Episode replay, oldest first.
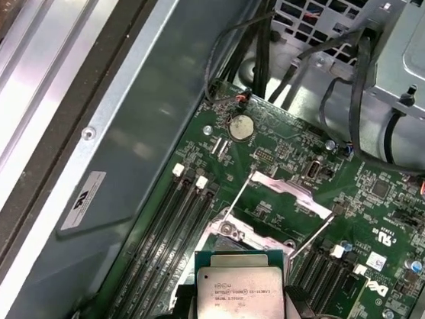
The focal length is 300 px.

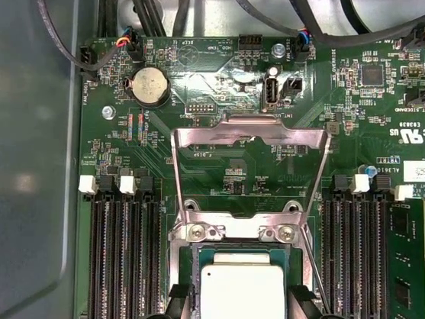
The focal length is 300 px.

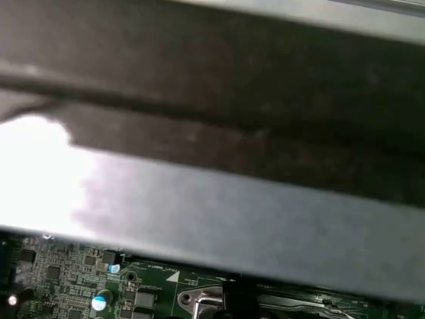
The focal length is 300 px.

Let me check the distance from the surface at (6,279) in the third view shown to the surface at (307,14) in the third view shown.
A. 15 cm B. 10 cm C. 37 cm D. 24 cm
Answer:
D
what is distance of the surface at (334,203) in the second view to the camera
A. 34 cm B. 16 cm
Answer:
B
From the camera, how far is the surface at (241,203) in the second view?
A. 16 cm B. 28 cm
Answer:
A
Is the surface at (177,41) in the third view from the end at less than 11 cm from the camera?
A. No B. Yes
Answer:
A
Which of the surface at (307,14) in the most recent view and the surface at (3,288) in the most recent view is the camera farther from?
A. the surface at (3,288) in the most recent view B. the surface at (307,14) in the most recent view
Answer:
B
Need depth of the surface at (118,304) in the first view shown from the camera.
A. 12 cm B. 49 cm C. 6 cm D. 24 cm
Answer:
D
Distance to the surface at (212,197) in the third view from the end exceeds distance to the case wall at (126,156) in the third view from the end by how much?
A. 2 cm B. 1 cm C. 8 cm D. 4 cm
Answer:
C
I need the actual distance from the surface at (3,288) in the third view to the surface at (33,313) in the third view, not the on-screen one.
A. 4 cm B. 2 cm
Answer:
B
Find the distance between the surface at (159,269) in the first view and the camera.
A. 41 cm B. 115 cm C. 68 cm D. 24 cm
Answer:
D
